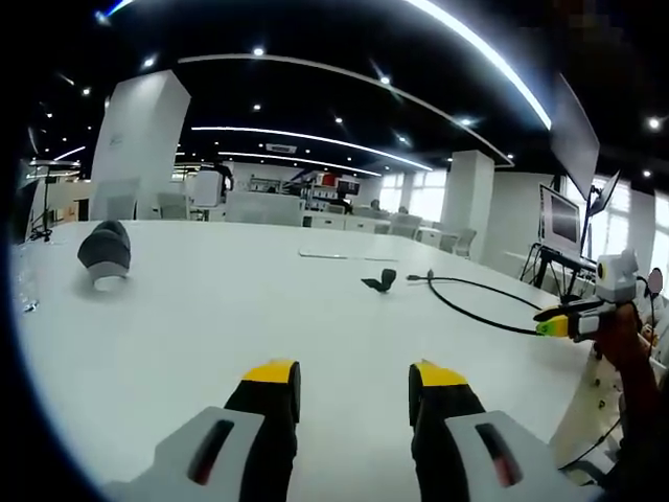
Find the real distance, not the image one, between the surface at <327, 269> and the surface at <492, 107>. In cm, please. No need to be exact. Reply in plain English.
The Euclidean distance from the surface at <327, 269> to the surface at <492, 107> measures 358 centimeters.

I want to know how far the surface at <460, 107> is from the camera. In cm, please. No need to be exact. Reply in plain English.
From where the picture was taken, the surface at <460, 107> is about 254 centimeters away.

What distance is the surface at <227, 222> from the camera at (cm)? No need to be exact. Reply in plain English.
The photo places the surface at <227, 222> at a depth of 104 centimeters.

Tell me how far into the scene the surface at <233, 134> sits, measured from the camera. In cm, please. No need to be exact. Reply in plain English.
The surface at <233, 134> sits 457 centimeters from the camera.

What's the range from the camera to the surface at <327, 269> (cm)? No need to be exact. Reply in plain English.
Measured from the camera, the surface at <327, 269> is 48 centimeters away.

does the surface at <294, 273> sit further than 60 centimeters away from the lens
No

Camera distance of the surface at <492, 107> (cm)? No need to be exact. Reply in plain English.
As far as I can tell, the surface at <492, 107> is 219 centimeters from the camera.

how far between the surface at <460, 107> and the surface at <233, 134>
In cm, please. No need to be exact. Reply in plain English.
The straight-line distance between the surface at <460, 107> and the surface at <233, 134> is 528 centimeters.

